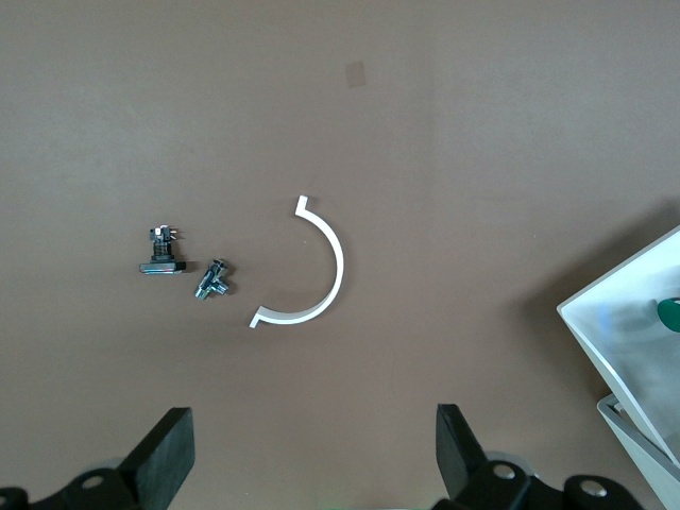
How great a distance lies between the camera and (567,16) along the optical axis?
1.612 ft

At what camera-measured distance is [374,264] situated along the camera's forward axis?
1.848 feet

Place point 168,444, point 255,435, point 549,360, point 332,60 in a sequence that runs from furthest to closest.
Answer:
point 255,435 > point 549,360 > point 332,60 > point 168,444

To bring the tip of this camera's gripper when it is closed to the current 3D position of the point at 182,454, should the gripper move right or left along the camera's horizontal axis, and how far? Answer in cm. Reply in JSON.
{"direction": "left", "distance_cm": 4.5}

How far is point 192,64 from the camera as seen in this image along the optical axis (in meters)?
0.52

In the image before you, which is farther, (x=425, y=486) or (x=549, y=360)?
(x=425, y=486)

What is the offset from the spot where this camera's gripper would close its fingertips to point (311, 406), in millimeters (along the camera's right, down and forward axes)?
(-36, 156, 446)

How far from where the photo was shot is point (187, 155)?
54.4 centimetres

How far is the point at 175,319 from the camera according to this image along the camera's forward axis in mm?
591

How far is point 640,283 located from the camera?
21.12 inches

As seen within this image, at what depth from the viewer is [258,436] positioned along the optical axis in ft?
2.05

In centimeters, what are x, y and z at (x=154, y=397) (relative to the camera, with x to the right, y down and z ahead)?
(-28.5, 20.9, 61.8)

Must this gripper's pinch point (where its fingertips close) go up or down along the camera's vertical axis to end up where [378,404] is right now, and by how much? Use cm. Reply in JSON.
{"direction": "down", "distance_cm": 15.1}

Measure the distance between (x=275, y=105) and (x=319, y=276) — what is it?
0.23m

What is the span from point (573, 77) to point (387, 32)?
9.31 inches

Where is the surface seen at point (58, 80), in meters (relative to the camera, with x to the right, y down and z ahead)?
(-0.370, -0.233, 0.531)

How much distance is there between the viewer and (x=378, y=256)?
561 millimetres

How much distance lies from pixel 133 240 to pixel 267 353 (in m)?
0.24

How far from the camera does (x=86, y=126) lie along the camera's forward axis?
0.54 meters

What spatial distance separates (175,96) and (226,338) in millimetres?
335

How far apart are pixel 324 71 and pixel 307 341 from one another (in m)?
0.36

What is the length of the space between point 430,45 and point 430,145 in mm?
120

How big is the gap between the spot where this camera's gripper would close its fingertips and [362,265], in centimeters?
40.6

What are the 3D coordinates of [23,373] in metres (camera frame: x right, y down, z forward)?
(-0.484, 0.173, 0.619)

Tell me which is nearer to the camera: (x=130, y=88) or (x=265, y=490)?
(x=130, y=88)

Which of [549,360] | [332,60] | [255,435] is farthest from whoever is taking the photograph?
[255,435]

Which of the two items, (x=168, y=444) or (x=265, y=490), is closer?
(x=168, y=444)
